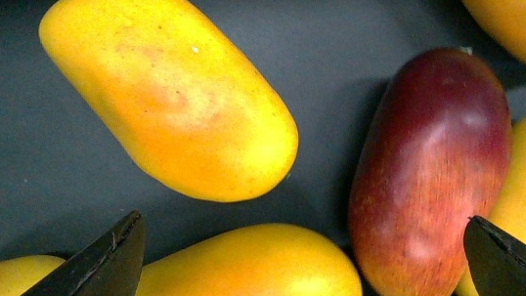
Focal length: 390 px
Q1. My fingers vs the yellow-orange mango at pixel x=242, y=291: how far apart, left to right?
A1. 19 millimeters to the left.

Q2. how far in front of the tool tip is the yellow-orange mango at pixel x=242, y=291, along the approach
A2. Approximately 26 millimeters.

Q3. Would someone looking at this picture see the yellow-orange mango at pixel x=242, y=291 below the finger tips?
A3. Yes.

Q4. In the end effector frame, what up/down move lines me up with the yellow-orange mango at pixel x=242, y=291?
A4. 57 millimeters down.

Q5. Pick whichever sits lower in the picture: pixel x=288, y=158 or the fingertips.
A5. The fingertips.

